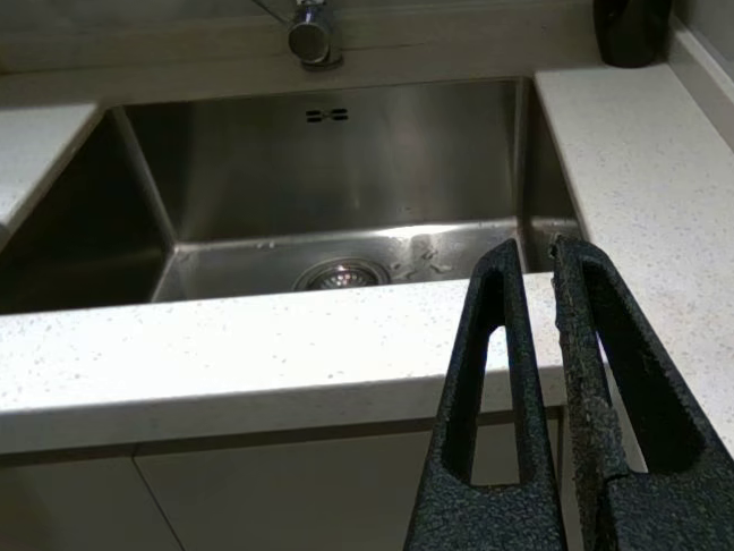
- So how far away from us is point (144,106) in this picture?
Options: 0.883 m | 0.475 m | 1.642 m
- 0.883 m
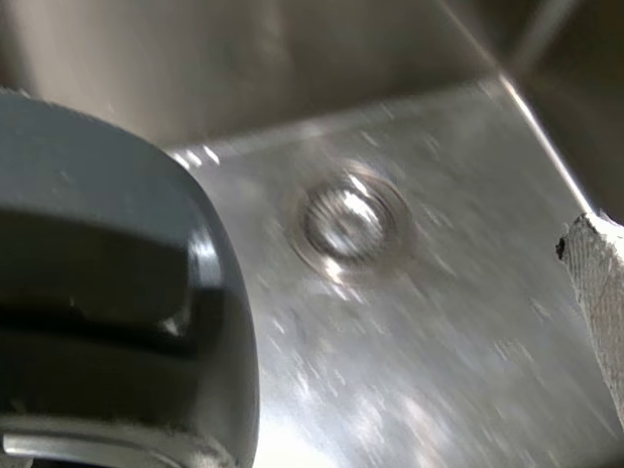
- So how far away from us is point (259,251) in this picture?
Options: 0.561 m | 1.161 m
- 0.561 m
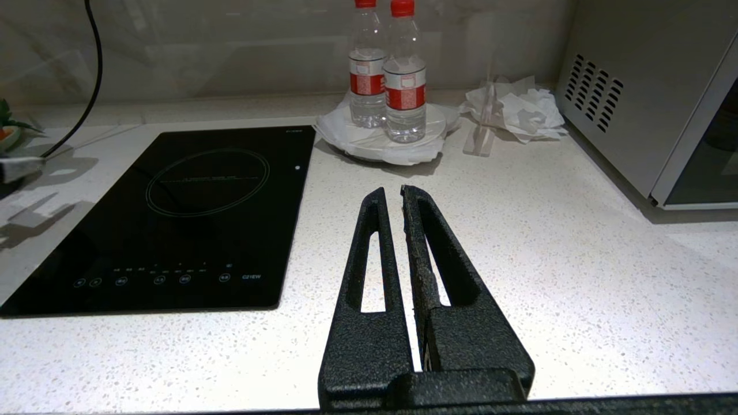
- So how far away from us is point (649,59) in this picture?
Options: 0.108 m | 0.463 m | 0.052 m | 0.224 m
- 0.463 m
